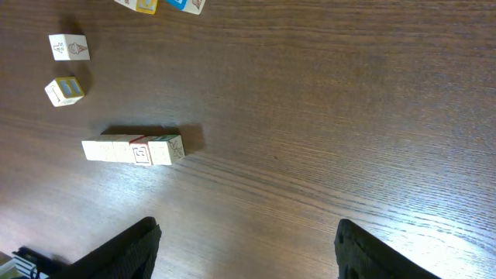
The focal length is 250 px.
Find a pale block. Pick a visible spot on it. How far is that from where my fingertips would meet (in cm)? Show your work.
Where the fingertips would meet: at (245, 231), depth ≈ 9.5 cm
Pale block: at (70, 45), depth ≈ 31.1 cm
Ahead = object depth - fingertip depth = 31.1 - 9.5 = 21.6 cm
Right of the fingertips ≈ -22.0 cm
Down from the fingertips ≈ -15.2 cm
Straight-line distance = sqrt(ahead^2 + right^2 + down^2) = sqrt(21.6^2 + (-22.0)^2 + (-15.2)^2) = 34.4 cm
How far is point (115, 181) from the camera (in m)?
0.399
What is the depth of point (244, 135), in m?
0.287
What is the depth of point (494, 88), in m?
0.194
